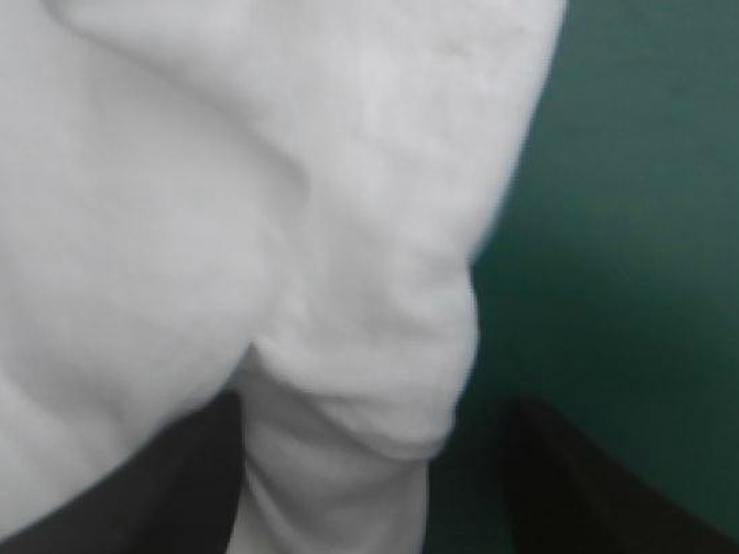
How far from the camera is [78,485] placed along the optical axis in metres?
0.127

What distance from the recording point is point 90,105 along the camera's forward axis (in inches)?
4.28

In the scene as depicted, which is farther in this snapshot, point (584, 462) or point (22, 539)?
point (584, 462)

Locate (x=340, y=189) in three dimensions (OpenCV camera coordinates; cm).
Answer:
(-0.5, -1.4, 10.9)

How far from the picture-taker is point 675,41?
0.101 metres

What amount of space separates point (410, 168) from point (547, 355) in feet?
0.133

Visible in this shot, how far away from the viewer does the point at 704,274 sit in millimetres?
110

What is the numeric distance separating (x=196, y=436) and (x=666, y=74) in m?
0.089

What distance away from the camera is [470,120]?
0.348 feet

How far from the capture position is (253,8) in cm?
10.2

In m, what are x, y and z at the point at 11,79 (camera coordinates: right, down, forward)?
(-0.057, -0.032, 0.108)

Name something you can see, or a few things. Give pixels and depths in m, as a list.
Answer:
- shirt [355,379]: 0.113 m

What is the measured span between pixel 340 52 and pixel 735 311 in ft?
0.250

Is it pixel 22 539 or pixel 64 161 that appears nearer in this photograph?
pixel 22 539

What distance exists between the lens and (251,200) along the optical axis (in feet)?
0.367

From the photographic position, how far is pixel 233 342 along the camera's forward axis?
0.115m

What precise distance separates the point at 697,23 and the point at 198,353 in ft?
0.307

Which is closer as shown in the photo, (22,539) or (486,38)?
(22,539)
